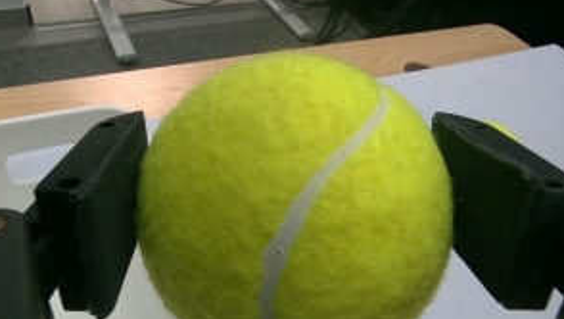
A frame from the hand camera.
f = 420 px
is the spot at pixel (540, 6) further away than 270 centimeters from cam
No

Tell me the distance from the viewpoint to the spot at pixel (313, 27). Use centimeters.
204 centimeters

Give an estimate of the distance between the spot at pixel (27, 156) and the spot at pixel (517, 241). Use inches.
12 inches

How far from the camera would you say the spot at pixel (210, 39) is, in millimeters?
1795 millimeters

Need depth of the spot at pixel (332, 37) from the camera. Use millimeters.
1991 millimeters

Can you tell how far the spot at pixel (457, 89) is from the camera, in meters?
0.49 meters

